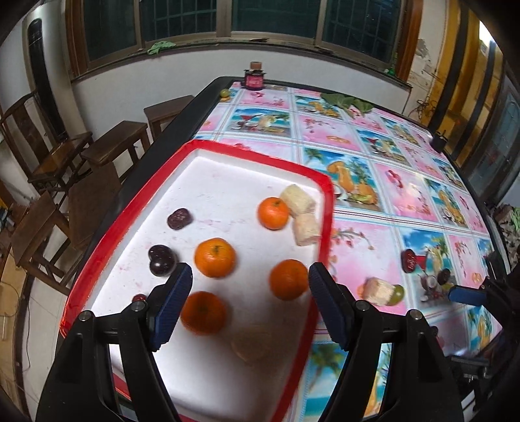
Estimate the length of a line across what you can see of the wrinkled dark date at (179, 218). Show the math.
Physical size ~ 2.7 cm
Endpoints: (168, 226), (189, 212)
Apparent size = sqrt((189 - 168)**2 + (226 - 212)**2) = 25 px
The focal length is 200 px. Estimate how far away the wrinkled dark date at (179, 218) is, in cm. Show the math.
Depth = focal length * physical size / apparent size = 200 * 2.7 / 25 = 21.6 cm
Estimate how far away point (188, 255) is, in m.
0.191
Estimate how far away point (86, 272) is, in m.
0.138
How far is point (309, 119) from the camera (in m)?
0.412
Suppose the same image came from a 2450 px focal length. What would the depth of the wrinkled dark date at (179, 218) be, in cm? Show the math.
Depth = focal length * physical size / apparent size = 2450 * 2.7 / 25 = 264.6 cm
